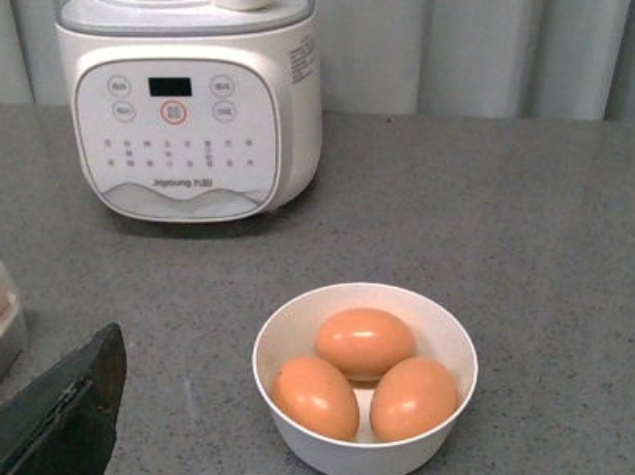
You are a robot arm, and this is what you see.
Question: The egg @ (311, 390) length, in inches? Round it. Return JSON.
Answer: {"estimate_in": 2}

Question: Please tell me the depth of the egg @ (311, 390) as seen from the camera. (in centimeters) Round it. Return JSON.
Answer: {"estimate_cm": 32}

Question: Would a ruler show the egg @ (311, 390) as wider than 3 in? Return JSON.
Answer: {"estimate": false}

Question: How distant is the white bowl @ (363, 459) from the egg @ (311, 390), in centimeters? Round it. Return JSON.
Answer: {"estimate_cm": 4}

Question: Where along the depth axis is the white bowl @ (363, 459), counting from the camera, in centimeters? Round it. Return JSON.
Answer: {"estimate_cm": 30}

